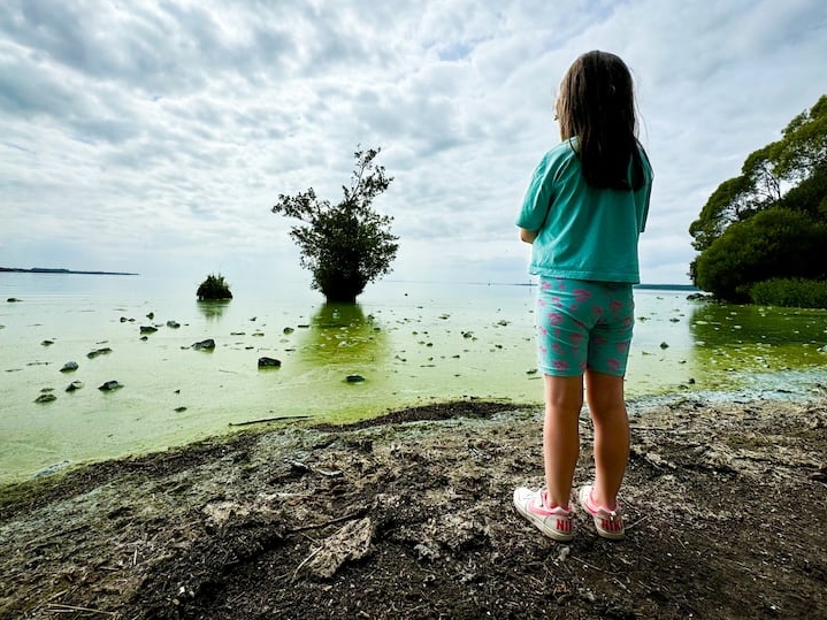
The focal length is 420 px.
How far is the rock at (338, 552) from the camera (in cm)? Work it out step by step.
Edges: (308, 574), (375, 526)
True size ≈ 30.6 cm
Size in the image = √((375 − 308)² + (574 − 526)²) = 82 px
Distance = focal length × true size / size in the image = 420 × 30.6 / 82 = 156.7 cm
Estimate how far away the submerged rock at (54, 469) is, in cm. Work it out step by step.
Edges: (34, 476), (70, 463)
True size ≈ 23.9 cm
Size in the image = √((70 − 34)² + (476 − 463)²) = 38 px
Distance = focal length × true size / size in the image = 420 × 23.9 / 38 = 264.2 cm
